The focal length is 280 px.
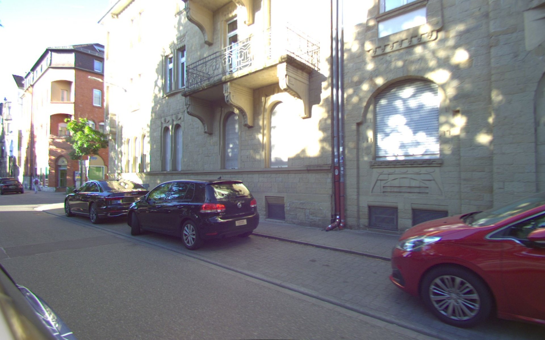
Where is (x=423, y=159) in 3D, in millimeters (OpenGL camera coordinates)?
(3571, 220, -6528)

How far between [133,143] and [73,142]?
1386cm

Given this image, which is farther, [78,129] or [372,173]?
[78,129]

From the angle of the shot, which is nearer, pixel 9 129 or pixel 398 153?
pixel 398 153

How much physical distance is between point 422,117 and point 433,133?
0.46 metres

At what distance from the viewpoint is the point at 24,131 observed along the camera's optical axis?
40.6m

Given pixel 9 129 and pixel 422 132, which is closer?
pixel 422 132

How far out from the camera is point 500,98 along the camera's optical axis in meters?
5.34

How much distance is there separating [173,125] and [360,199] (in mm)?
9327

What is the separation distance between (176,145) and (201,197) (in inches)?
319

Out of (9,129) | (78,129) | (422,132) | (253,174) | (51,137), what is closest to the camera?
(422,132)

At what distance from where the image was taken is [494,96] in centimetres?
543

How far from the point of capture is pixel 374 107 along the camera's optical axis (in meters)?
7.42

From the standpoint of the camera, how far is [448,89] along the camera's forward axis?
622 centimetres

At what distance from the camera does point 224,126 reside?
10.9 meters

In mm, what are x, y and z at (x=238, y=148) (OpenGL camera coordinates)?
(-1070, 746, -10310)

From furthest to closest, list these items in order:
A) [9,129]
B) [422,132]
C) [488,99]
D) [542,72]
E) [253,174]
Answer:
[9,129], [253,174], [422,132], [488,99], [542,72]

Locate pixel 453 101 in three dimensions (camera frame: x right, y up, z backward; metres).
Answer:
(3.99, 1.42, -6.11)

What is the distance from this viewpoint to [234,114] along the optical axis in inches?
418

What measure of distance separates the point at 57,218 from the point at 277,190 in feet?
31.3

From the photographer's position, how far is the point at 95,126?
32.1 meters

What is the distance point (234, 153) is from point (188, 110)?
10.9 feet

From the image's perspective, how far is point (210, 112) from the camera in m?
11.0
